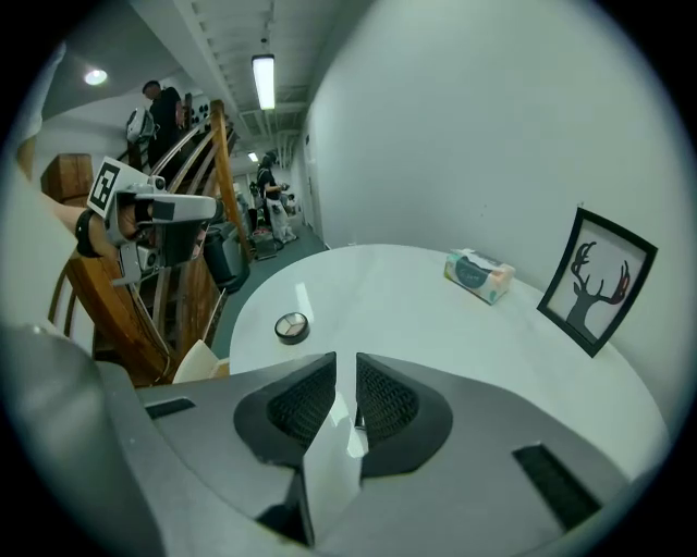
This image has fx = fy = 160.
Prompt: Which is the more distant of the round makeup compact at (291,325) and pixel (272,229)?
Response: Pixel (272,229), I'd say.

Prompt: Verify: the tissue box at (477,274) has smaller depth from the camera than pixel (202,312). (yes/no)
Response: Yes

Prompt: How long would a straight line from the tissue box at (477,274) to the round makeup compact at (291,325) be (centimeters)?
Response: 32.7 centimeters or so.

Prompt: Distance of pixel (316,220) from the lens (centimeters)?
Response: Somewhere near 291.2 centimeters.

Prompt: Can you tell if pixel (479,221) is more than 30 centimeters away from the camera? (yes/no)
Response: Yes

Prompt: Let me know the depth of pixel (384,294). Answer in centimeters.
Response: About 30.0 centimeters.

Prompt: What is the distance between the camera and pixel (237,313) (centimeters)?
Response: It's about 134.2 centimeters away.

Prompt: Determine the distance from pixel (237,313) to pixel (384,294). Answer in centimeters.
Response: Estimated: 154.9 centimeters.

